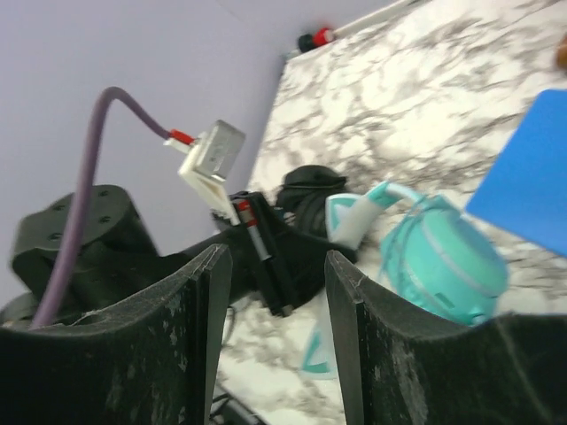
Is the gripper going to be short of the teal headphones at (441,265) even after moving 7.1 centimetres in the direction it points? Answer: No.
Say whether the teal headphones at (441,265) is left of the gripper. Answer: No.
